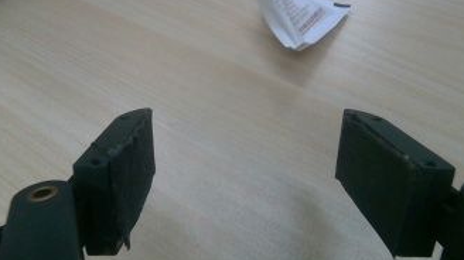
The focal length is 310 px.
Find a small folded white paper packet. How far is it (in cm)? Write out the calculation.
Pixel: (300, 16)
Edges: (261, 9), (330, 30)
Apparent size = √((330 − 261)² + (30 − 9)²) = 72 px
True size ≈ 3.8 cm
Distance from the camera = focal length × true size ÷ apparent size = 310 × 3.8 ÷ 72 = 16.4 cm
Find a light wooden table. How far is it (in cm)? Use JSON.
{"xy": [188, 79], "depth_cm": 15.7}
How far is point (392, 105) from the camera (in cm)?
14.7
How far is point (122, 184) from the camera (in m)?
0.071
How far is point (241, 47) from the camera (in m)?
0.170
